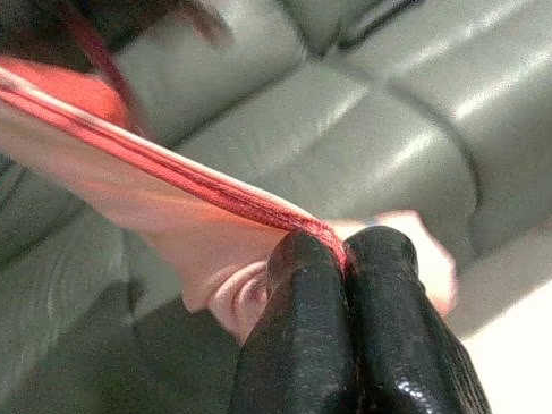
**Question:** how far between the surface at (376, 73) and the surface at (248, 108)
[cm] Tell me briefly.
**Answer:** Close to 26.7 cm.

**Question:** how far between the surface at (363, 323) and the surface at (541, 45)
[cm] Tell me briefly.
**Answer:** Close to 80.3 cm.

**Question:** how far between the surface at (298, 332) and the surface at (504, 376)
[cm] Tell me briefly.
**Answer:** Close to 85.0 cm.

